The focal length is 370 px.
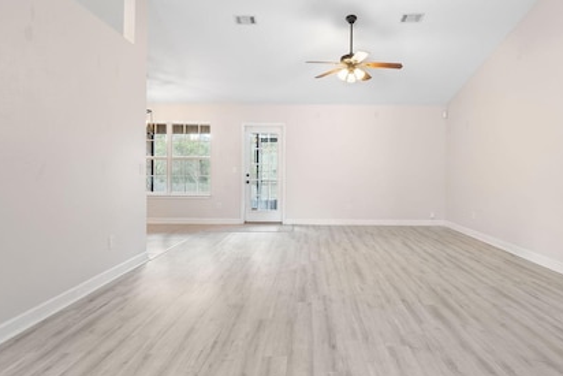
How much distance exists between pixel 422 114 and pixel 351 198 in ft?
7.71

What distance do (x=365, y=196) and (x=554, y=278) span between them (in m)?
4.33

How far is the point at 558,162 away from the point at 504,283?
1.56 meters

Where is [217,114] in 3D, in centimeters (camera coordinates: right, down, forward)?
(-133, -160, 806)

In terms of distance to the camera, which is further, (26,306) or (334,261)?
(334,261)

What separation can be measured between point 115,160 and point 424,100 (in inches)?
236

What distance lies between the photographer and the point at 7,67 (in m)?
2.50

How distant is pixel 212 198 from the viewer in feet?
26.6

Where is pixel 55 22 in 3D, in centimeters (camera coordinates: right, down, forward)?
(-171, -127, 293)

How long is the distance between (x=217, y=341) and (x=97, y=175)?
2.06 meters

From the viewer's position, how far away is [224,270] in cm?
424

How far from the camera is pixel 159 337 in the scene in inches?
99.0

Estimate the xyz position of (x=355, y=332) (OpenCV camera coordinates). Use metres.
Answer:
(0.50, 0.96, 2.48)

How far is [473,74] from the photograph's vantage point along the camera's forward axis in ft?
20.4

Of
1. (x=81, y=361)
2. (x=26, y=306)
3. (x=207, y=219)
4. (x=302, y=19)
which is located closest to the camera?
(x=81, y=361)

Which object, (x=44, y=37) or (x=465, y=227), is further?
(x=465, y=227)

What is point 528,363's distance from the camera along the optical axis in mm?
2031

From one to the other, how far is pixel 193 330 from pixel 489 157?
509cm

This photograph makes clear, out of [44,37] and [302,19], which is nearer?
[44,37]

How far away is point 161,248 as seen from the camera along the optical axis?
549 cm

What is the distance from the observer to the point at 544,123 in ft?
13.5

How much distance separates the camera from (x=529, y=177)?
4468 millimetres

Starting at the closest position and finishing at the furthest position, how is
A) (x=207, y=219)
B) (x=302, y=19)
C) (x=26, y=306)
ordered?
1. (x=26, y=306)
2. (x=302, y=19)
3. (x=207, y=219)
